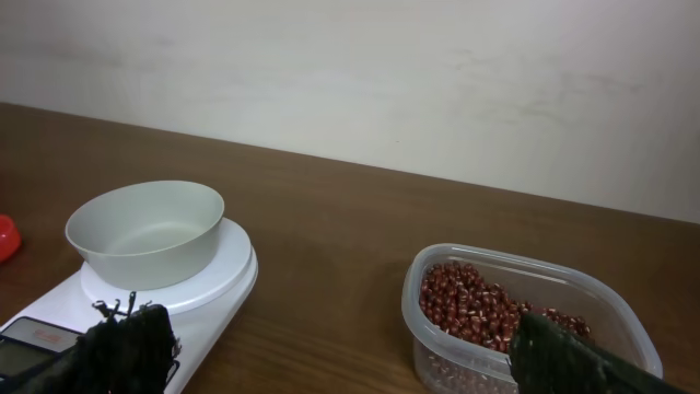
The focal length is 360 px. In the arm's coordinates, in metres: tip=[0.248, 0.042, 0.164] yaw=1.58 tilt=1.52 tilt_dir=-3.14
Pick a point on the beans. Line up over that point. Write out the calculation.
Beans: pixel (481, 306)
Going straight down, the gripper lands: below the image
Offset right in the image ≈ 0.110 m
Offset up in the image ≈ 0.133 m
Image right, in the arm's axes = (cos(yaw), sin(yaw)) = (cos(1.58), sin(1.58)) = (-0.009, 1.000)
Image up, in the arm's axes = (-sin(yaw), cos(yaw)) = (-1.000, -0.009)
Move = offset right × image right + offset up × image up = 0.110 × (-0.009, 1.000) + 0.133 × (-1.000, -0.009) = (-0.134, 0.109) m
Target = tip + move = (0.248, 0.042) + (-0.134, 0.109) = (0.114, 0.151) m
Length of the move = √((-0.134)² + 0.109²) = 0.173 m
Lined up before the move (within 0.02 m)? 0.173 ≥ 0.02, so no
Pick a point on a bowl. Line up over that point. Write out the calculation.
Bowl: pixel (142, 232)
Going straight down, the gripper lands: below the image
Offset right in the image ≈ -0.194 m
Offset up in the image ≈ 0.224 m
Image right, in the arm's axes = (cos(yaw), sin(yaw)) = (cos(1.58), sin(1.58)) = (-0.009, 1.000)
Image up, in the arm's axes = (-sin(yaw), cos(yaw)) = (-1.000, -0.009)
Move = offset right × image right + offset up × image up = -0.194 × (-0.009, 1.000) + 0.224 × (-1.000, -0.009) = (-0.222, -0.196) m
Target = tip + move = (0.248, 0.042) + (-0.222, -0.196) = (0.026, -0.154) m
Length of the move = √((-0.222)² + (-0.196)²) = 0.296 m
Lined up before the move (within 0.02 m)? 0.296 ≥ 0.02, so no
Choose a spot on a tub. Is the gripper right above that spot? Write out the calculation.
Tub: pixel (515, 261)
Going straight down, the gripper lands: below the image
Offset right in the image ≈ 0.150 m
Offset up in the image ≈ 0.173 m
Image right, in the arm's axes = (cos(yaw), sin(yaw)) = (cos(1.58), sin(1.58)) = (-0.009, 1.000)
Image up, in the arm's axes = (-sin(yaw), cos(yaw)) = (-1.000, -0.009)
Move = offset right × image right + offset up × image up = 0.150 × (-0.009, 1.000) + 0.173 × (-1.000, -0.009) = (-0.174, 0.148) m
Target = tip + move = (0.248, 0.042) + (-0.174, 0.148) = (0.074, 0.190) m
Length of the move = √((-0.174)² + 0.148²) = 0.228 m
Lined up (within 0.02 m)? 0.228 ≥ 0.02, so no
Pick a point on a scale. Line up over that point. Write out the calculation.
Scale: pixel (207, 301)
Going straight down, the gripper lands: below the image
Offset right in the image ≈ -0.107 m
Offset up in the image ≈ 0.150 m
Image right, in the arm's axes = (cos(yaw), sin(yaw)) = (cos(1.58), sin(1.58)) = (-0.009, 1.000)
Image up, in the arm's axes = (-sin(yaw), cos(yaw)) = (-1.000, -0.009)
Move = offset right × image right + offset up × image up = -0.107 × (-0.009, 1.000) + 0.150 × (-1.000, -0.009) = (-0.149, -0.108) m
Target = tip + move = (0.248, 0.042) + (-0.149, -0.108) = (0.099, -0.066) m
Length of the move = √((-0.149)² + (-0.108)²) = 0.184 m
Lined up before the move (within 0.02 m)? 0.184 ≥ 0.02, so no
